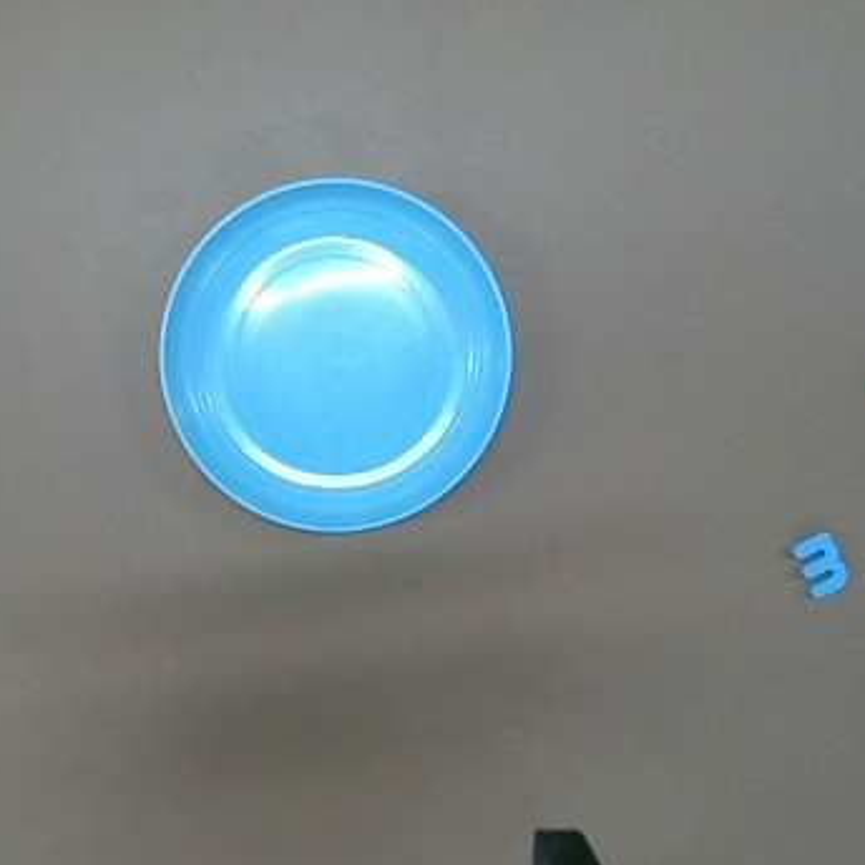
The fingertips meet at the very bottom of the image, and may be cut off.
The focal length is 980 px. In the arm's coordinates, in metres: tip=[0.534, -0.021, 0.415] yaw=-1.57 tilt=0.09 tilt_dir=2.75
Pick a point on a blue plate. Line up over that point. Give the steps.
Blue plate: at (338, 348)
Where the gripper would land: (315, 471)
Error right in the image ≈ 0.015 m
Error up in the image ≈ 0.072 m
Image right, in the arm's axes = (cos(yaw), sin(yaw)) = (cos(-1.57), sin(-1.57)) = (0.001, -1.000)
Image up, in the arm's axes = (-sin(yaw), cos(yaw)) = (1.000, 0.001)
Move = error right × image right + error up × image up = 0.015 × (0.001, -1.000) + 0.072 × (1.000, 0.001) = (0.072, -0.015) m
Goal = tip + move = (0.534, -0.021) + (0.072, -0.015) = (0.606, -0.036) m
Distance to move = √(0.072² + (-0.015)²) = 0.074 m
Already lined up (within 0.02 m)? 0.074 ≥ 0.02, so no
